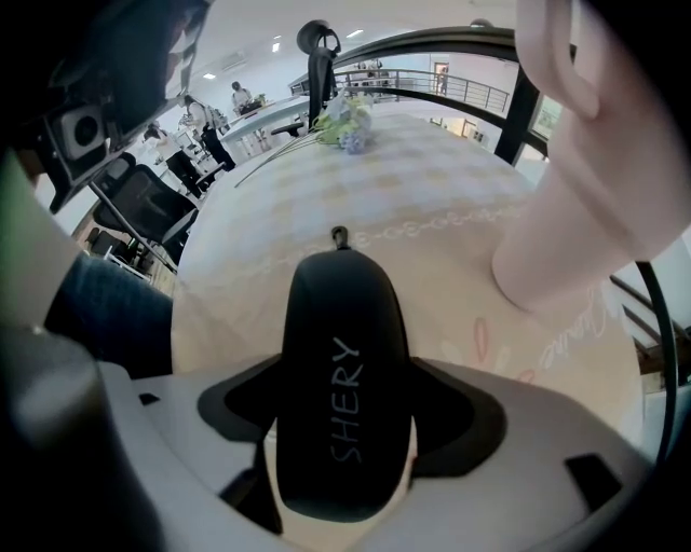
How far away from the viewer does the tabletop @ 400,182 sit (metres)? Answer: 0.189 metres.
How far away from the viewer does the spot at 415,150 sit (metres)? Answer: 0.226 metres.
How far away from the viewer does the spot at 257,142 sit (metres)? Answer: 2.489 metres.
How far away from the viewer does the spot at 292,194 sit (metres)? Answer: 0.216 metres.
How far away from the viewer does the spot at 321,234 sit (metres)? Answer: 0.169 metres.
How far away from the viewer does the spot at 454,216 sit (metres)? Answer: 0.152 metres.
